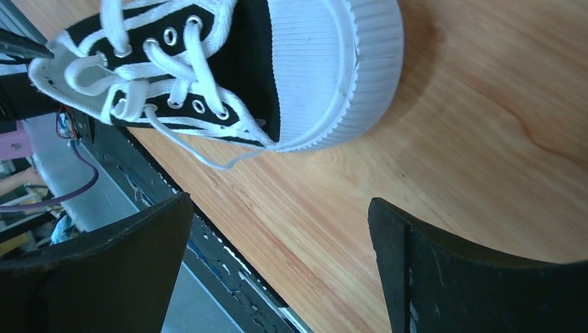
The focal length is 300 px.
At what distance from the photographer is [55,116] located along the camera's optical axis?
533mm

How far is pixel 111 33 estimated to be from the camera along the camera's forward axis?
13.9cm

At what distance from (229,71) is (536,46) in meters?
0.125

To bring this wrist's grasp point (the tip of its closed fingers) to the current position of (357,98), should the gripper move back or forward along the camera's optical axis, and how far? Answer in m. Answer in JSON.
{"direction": "back", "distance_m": 0.033}

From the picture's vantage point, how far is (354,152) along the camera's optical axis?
0.573 feet

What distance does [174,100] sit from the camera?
15.6 centimetres

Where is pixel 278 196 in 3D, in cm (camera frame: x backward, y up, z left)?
(-23.5, -2.5, 1.0)

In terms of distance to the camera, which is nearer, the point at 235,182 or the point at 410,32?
the point at 410,32

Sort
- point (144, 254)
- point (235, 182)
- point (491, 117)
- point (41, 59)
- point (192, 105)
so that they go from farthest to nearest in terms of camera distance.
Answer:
point (235, 182)
point (41, 59)
point (192, 105)
point (491, 117)
point (144, 254)

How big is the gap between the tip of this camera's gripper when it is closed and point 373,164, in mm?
60

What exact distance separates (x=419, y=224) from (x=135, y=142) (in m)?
0.362

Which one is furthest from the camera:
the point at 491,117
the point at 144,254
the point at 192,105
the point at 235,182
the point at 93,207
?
the point at 93,207

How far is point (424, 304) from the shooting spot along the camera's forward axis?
0.279 feet

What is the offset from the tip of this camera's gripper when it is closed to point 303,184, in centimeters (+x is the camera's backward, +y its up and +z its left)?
(-6.3, 0.4, -1.5)

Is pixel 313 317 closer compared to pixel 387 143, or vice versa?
pixel 387 143

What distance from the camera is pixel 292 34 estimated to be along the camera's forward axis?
0.392ft

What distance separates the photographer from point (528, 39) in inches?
4.27

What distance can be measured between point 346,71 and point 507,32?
63mm

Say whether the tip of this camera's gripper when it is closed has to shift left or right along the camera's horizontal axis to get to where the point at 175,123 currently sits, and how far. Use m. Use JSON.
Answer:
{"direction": "left", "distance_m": 0.059}

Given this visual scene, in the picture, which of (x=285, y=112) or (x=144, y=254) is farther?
(x=285, y=112)

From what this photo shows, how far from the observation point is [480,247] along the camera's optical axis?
0.260 feet

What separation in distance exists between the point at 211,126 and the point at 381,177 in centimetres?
9.8

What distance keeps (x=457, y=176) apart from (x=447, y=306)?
8.8cm

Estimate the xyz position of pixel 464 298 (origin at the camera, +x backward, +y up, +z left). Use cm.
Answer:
(-6.5, -2.9, -3.8)

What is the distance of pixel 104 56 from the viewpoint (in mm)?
154

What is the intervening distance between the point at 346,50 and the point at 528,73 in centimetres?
7.1

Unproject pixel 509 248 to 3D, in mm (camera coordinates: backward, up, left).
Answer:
(-142, -40, -106)
